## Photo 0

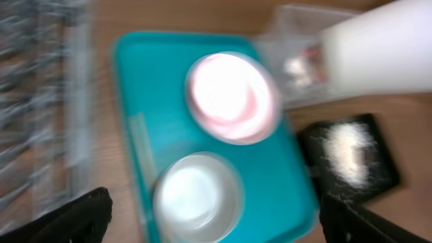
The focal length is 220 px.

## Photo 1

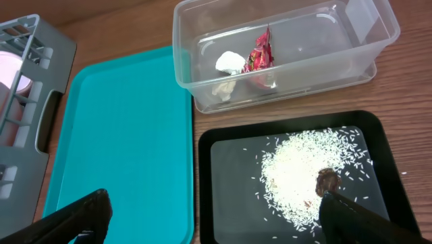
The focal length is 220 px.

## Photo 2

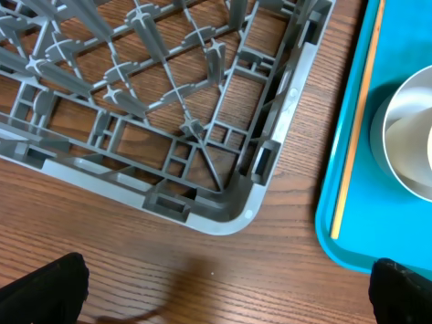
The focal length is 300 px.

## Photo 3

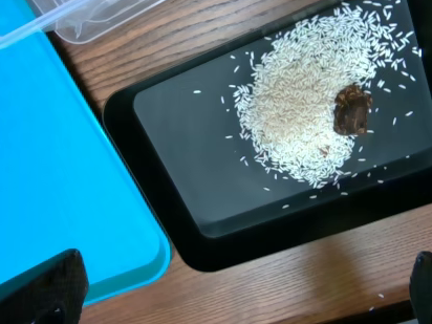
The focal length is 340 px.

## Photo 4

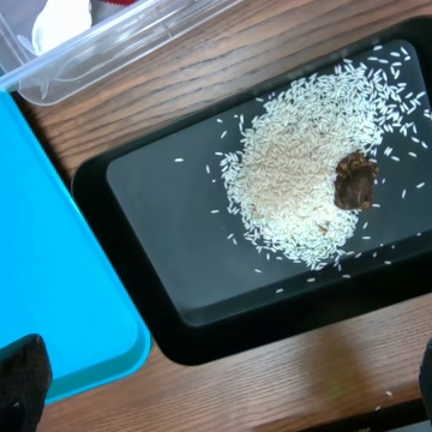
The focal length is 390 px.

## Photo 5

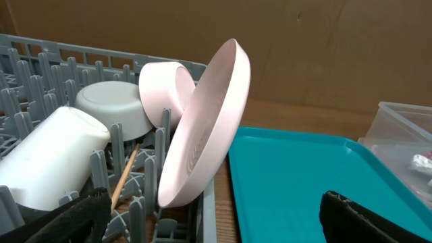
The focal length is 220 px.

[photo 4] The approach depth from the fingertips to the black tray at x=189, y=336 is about 7.9 inches.
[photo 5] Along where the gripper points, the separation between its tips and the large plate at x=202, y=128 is 6.8 inches.
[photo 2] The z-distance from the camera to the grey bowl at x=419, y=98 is 11.2 inches.
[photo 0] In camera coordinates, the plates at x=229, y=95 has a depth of 16.8 inches.
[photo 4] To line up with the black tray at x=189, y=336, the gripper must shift left.
